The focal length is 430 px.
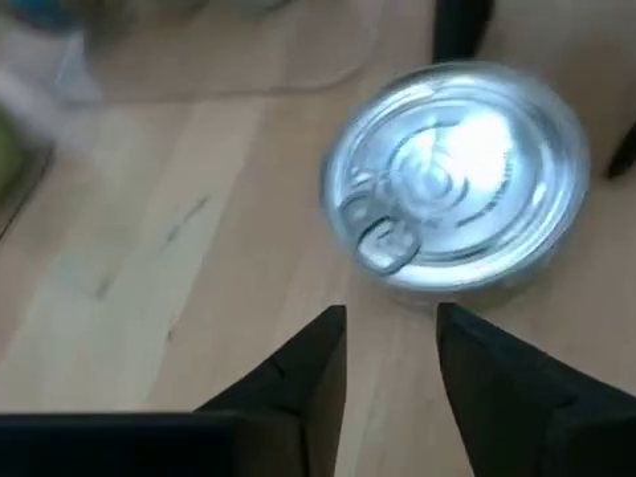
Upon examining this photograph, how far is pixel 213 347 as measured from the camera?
0.590 feet

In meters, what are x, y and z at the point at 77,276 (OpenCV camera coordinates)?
(-0.120, 0.019, 0.224)

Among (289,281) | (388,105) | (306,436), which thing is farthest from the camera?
(289,281)

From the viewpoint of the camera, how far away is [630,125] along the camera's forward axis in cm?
15.2

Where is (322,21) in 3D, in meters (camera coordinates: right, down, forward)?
(0.003, -0.117, 0.232)

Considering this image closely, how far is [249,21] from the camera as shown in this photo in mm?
254

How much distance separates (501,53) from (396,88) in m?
0.072

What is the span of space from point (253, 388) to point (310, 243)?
119 mm

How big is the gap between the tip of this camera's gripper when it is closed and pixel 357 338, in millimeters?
54

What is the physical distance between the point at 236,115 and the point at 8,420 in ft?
0.679

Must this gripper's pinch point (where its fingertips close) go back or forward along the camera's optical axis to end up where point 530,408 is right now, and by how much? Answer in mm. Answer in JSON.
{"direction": "back", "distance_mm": 49}

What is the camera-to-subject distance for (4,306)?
234mm

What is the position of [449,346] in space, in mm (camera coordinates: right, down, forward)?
(29, 24, 92)

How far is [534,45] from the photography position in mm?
180

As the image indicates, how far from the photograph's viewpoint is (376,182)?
0.142 metres

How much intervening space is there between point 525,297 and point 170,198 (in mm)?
170

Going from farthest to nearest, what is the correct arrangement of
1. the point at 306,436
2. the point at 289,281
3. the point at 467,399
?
the point at 289,281 → the point at 467,399 → the point at 306,436

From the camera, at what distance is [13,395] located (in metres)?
0.208

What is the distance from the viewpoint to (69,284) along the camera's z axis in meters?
0.224

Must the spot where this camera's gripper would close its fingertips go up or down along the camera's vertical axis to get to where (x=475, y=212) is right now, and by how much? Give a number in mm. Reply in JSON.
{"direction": "up", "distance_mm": 28}

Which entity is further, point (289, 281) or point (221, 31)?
point (221, 31)

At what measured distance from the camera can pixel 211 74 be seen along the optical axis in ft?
0.811

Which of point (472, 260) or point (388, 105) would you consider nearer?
point (472, 260)

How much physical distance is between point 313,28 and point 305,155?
81mm

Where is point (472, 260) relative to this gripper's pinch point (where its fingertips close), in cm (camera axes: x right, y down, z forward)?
(2.8, -1.4, 1.7)

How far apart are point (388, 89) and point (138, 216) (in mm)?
144

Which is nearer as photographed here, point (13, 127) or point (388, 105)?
point (388, 105)
